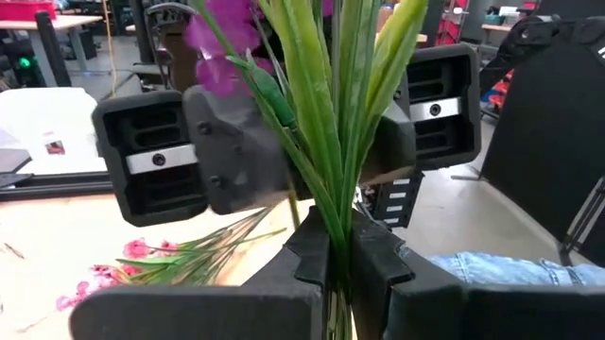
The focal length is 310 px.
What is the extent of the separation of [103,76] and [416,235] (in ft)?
14.60

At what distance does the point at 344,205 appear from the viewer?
0.10 metres

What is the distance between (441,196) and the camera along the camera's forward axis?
224.1 cm

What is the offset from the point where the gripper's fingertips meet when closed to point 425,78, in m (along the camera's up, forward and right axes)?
(0.071, 0.059, 0.057)

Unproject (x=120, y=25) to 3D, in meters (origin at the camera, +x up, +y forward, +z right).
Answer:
(2.207, 4.543, -2.765)

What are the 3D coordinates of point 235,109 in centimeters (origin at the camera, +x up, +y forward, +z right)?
(2.8, 13.6, -3.1)

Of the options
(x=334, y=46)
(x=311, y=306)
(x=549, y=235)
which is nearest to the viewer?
(x=311, y=306)

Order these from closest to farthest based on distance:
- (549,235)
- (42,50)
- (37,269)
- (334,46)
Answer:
(334,46), (37,269), (549,235), (42,50)

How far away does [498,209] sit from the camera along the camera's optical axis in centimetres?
213.0

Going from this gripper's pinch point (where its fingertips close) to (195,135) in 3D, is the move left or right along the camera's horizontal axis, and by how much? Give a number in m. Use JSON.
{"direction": "left", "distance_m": 0.059}

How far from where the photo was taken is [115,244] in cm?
52.3

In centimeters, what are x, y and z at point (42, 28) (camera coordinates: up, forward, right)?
(143.9, 302.4, -262.0)

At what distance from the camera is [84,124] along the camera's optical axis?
200.6 cm

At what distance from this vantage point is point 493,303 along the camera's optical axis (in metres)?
0.03

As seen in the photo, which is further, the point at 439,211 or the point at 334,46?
the point at 439,211

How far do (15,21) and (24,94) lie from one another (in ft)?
7.37

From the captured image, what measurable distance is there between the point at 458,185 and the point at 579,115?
2.990ft

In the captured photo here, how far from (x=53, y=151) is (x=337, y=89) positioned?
8.350ft

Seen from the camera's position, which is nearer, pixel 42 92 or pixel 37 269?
pixel 37 269

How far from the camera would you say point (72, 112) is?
1950mm

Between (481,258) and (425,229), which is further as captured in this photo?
(425,229)

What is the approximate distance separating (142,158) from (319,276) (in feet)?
0.40

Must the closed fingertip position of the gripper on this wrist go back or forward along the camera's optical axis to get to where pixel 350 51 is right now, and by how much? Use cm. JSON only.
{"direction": "back", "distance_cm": 2.2}

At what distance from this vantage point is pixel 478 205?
2.17 metres

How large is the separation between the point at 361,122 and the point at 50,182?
2.603 feet

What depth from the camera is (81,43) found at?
14.244ft

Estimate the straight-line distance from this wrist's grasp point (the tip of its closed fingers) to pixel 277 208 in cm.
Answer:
53.4
